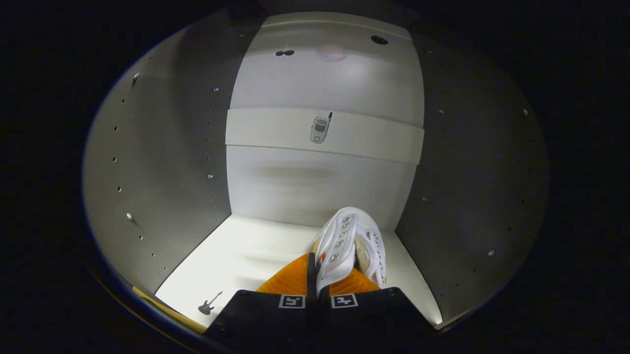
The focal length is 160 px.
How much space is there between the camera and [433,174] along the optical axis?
190 mm

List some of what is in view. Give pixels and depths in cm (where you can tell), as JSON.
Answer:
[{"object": "guitar sticker", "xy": [206, 307]}, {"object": "cabinet floor", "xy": [246, 260], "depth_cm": 17.9}, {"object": "white crossbar", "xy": [275, 128], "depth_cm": 23.3}, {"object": "small phone sticker", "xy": [319, 128], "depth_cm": 22.9}, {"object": "side walls", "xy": [162, 157]}, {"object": "white shoe cabinet", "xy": [325, 73], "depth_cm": 20.0}]

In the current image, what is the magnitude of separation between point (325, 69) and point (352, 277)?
0.30 meters

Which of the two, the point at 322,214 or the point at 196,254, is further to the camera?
the point at 322,214

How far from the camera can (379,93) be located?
0.673ft

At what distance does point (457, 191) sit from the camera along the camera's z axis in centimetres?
13.8

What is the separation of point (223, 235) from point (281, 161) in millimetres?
174

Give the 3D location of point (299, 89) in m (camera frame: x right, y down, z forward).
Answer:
(-0.030, -0.170, 0.212)

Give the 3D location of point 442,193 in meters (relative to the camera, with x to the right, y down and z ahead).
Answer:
(0.162, 0.016, 0.166)

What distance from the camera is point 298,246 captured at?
0.752 ft

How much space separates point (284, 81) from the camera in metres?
0.21

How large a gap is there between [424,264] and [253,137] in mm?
344

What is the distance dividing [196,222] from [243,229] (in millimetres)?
87

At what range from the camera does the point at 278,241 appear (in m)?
0.23

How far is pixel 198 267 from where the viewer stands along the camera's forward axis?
0.14 m

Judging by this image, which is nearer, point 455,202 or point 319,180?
point 455,202

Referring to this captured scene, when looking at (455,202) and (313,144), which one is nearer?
(455,202)

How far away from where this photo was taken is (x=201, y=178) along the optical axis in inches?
7.75
